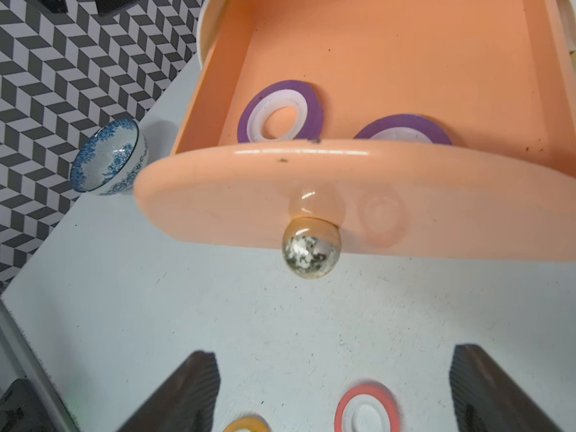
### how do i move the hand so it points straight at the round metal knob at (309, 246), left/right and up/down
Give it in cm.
left by 0.5 centimetres; up by 1.4 centimetres

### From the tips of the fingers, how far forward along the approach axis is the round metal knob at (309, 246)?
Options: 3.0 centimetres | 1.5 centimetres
3.0 centimetres

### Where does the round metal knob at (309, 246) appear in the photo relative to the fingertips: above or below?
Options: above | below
above

